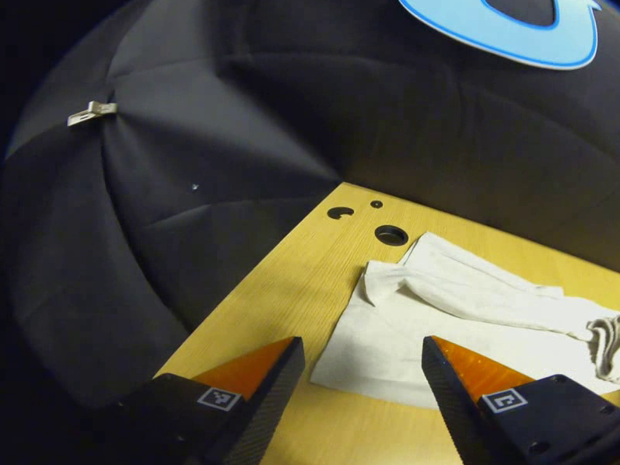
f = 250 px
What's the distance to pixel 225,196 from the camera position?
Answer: 497 mm.
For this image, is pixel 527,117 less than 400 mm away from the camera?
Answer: Yes.
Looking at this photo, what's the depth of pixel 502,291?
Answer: 259 mm.
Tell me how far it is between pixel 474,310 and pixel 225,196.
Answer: 491 mm.
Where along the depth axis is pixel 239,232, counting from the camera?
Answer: 540 mm.
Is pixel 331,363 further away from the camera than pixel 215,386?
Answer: Yes.
